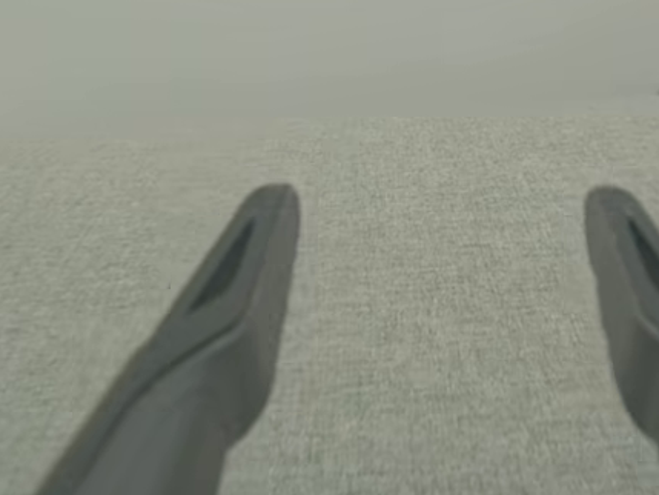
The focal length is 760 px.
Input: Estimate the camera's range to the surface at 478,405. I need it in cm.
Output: 17.6 cm.
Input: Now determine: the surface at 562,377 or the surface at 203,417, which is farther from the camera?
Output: The surface at 562,377.
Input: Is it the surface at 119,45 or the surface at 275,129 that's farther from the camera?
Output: The surface at 119,45.
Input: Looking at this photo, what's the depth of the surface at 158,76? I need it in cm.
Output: 62.9 cm.
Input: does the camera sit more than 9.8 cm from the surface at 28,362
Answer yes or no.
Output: Yes.
